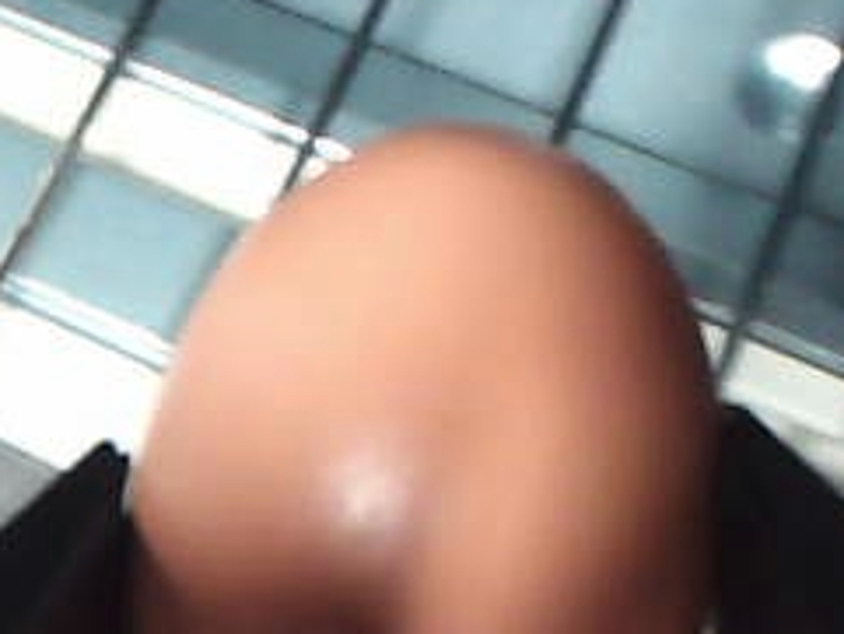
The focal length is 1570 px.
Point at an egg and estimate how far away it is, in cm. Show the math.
Pixel: (422, 506)
Opposite edges: (133, 521), (710, 546)
Size in the image = sqrt((710 - 133)**2 + (546 - 521)**2) = 578 px
Physical size ~ 3.8 cm
Distance from the camera = focal length * physical size / size in the image = 1570 * 3.8 / 578 = 10.3 cm
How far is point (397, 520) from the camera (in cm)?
9.8
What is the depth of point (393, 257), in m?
0.108
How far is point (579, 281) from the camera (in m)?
0.108
